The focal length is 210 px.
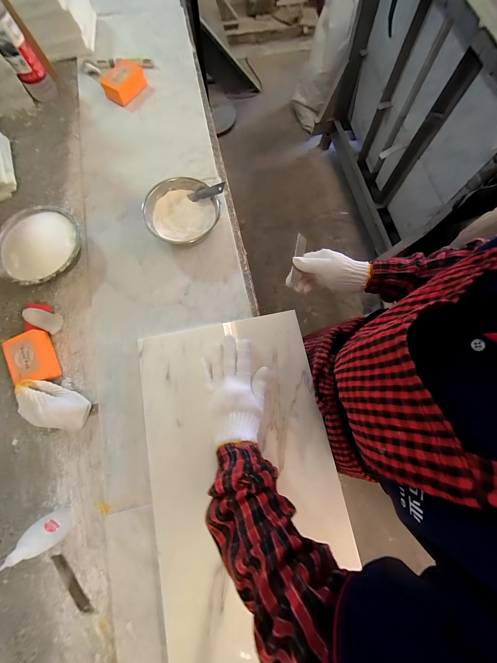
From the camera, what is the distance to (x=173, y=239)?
425 mm

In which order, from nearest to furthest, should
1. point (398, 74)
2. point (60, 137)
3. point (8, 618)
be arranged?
point (8, 618), point (60, 137), point (398, 74)

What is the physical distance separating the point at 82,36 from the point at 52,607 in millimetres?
1208

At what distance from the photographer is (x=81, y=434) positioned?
1.222 feet

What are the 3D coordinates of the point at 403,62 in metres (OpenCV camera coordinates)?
(0.626, -1.089, 0.854)

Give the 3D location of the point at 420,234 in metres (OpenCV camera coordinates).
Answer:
(0.744, -0.419, 0.914)

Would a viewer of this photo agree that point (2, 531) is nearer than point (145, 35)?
Yes

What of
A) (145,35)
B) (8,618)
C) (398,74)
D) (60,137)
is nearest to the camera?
(8,618)

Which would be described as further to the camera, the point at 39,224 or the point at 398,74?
the point at 398,74

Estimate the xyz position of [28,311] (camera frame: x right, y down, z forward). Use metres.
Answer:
(-0.415, -0.037, 0.399)

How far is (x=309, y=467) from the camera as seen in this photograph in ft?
1.143

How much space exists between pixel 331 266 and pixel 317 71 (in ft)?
5.820

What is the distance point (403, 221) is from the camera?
1136 millimetres

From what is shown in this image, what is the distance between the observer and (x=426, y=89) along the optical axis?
82.5 cm

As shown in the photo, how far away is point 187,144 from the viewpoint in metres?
0.503

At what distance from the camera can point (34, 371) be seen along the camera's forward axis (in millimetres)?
365

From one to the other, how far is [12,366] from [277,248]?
4.487ft

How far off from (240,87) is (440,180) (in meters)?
1.619

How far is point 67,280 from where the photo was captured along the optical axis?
0.436 metres

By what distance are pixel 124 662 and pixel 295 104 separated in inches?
95.89

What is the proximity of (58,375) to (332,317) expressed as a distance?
1.235 meters

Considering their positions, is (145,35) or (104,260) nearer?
(104,260)

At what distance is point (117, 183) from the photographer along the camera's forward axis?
1.567 feet
